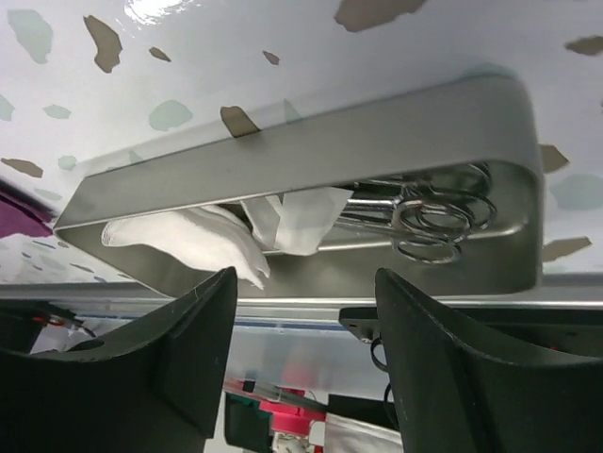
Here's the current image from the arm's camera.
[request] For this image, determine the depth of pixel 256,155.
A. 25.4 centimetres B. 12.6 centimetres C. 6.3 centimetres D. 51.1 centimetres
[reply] B
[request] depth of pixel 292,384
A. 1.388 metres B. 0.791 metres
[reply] B
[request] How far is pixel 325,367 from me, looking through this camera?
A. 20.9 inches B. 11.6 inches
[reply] A
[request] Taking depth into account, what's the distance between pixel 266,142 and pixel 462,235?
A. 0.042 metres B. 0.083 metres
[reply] B
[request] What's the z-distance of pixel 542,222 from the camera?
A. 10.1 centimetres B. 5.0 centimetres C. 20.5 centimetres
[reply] A
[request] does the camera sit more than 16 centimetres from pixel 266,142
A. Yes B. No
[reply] B
